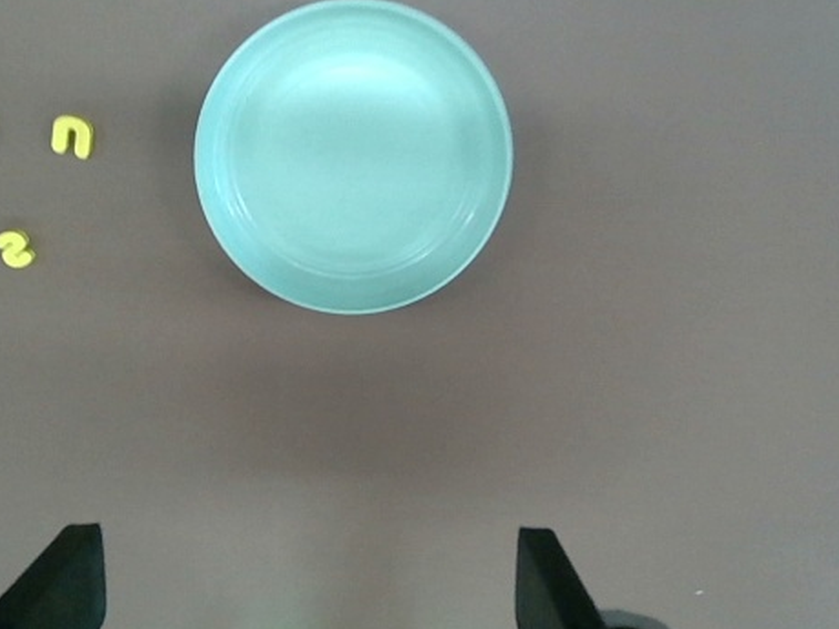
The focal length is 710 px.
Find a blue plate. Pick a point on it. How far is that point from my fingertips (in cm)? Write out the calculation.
Where the fingertips would meet: at (317, 545), depth: about 16.4 cm
Blue plate: at (352, 157), depth: about 46.0 cm
Ahead = object depth - fingertip depth = 46.0 - 16.4 = 29.6 cm
Right of the fingertips: about 0.4 cm
Down from the fingertips: about -14.5 cm
Total distance = sqrt(ahead^2 + right^2 + down^2) = sqrt(29.6^2 + 0.4^2 + (-14.5)^2) = 33.0 cm
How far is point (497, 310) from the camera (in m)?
0.506
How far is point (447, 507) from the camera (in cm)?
56.7
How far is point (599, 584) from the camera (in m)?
0.602
